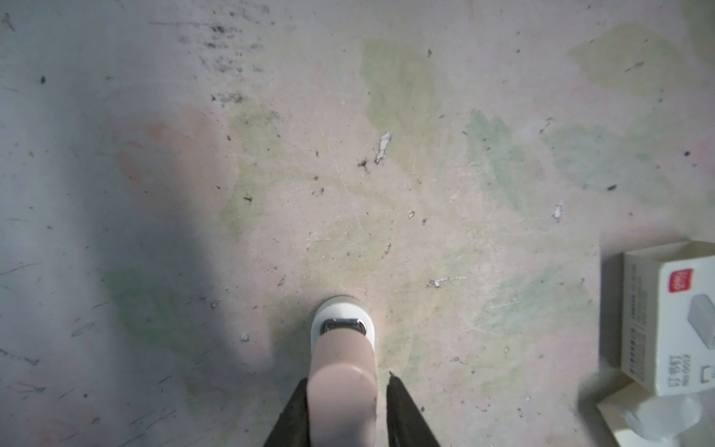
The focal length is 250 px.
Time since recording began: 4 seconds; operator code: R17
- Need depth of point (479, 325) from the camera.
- 4.5 inches
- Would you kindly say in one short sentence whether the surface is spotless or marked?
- The surface is marked with scuffs and dark specks.
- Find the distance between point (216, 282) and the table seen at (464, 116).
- 4.7 inches
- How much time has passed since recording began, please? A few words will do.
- 4 seconds
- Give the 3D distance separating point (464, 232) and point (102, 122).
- 5.9 inches
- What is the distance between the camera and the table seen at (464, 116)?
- 3.9 inches
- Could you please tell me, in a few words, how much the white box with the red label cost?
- Can't tell from the photo
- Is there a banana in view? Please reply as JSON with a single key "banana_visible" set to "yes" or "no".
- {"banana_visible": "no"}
